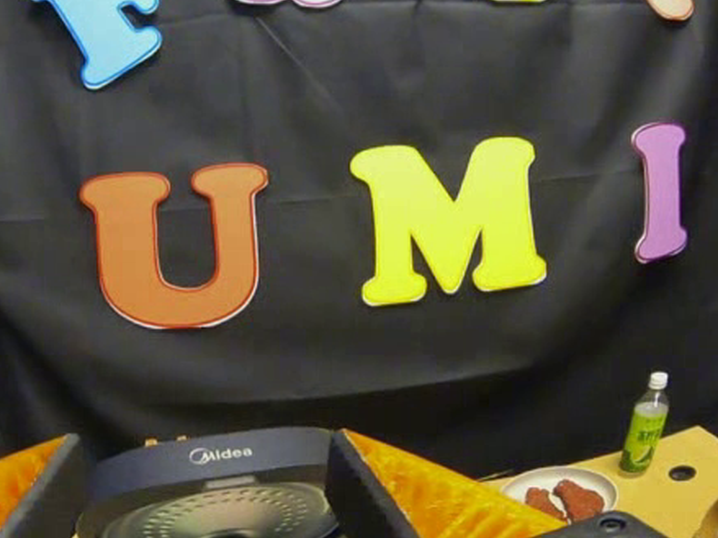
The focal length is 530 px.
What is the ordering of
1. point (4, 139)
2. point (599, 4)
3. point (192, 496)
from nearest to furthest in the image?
1. point (192, 496)
2. point (4, 139)
3. point (599, 4)

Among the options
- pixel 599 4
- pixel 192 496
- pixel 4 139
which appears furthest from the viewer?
pixel 599 4

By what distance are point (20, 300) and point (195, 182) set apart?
1.246 feet

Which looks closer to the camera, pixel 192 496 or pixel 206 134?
pixel 192 496

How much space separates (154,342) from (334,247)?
0.344 m

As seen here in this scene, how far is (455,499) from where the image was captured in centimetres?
11.4

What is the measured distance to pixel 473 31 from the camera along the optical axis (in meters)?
0.815

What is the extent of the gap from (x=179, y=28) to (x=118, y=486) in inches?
31.24

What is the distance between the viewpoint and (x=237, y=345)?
827mm

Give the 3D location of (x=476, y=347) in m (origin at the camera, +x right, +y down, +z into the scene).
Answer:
(0.209, 0.155, 0.892)

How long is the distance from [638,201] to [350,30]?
627 mm

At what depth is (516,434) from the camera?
91.9 cm

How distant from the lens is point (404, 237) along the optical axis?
2.815 ft

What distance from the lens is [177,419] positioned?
81.7cm

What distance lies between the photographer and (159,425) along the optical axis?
0.814 m

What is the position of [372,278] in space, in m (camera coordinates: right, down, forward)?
(0.022, 0.019, 0.858)

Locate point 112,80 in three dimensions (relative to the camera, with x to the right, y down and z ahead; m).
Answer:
(-0.402, -0.358, 0.748)

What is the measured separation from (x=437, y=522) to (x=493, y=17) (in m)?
0.933

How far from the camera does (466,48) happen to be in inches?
32.28

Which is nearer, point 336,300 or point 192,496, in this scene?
point 192,496

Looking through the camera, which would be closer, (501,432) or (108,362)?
(108,362)

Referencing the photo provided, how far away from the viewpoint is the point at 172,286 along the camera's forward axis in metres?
0.801

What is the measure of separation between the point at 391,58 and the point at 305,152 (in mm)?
236
